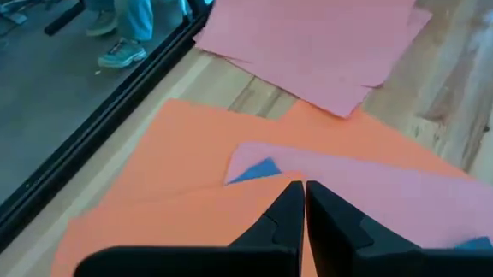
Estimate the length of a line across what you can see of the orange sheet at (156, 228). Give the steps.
Real size: about 30.7 cm
Edges: (52, 265), (298, 178)
Apparent size = sqrt((298 - 52)^2 + (265 - 178)^2) = 261 px
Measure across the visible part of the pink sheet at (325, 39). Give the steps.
Real size: about 32.9 cm
Edges: (200, 39), (404, 39)
Apparent size = 404 - 200 = 204 px
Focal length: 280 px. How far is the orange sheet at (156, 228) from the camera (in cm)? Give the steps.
Depth = focal length * real size / apparent size = 280 * 30.7 / 261 = 32.9 cm
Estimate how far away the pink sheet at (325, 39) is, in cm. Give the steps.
Depth = focal length * real size / apparent size = 280 * 32.9 / 204 = 45.2 cm
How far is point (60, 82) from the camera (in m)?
1.782
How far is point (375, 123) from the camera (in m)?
0.340
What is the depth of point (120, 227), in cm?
32.8
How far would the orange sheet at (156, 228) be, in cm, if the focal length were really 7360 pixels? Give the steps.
Depth = focal length * real size / apparent size = 7360 * 30.7 / 261 = 865.7 cm
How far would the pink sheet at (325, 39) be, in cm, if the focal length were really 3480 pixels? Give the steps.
Depth = focal length * real size / apparent size = 3480 * 32.9 / 204 = 561.2 cm
